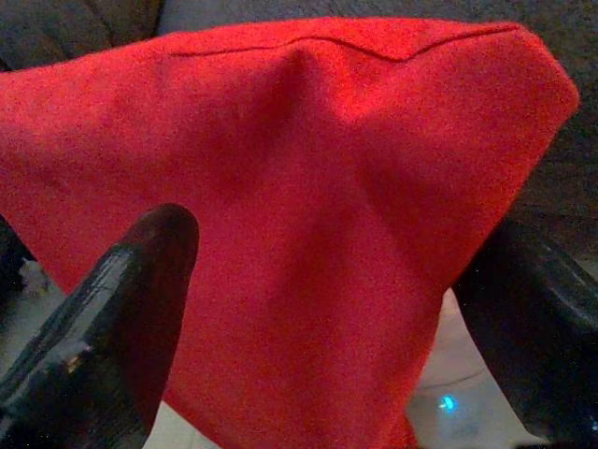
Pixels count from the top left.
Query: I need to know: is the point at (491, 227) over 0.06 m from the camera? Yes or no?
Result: yes
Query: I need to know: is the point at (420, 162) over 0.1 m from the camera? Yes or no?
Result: no
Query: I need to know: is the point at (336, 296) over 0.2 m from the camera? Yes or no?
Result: no
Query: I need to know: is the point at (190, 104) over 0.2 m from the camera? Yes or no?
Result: no
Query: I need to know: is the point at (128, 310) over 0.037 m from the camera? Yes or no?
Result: yes
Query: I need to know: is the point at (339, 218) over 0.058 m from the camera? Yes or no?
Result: yes
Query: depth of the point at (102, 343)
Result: 0.06 m
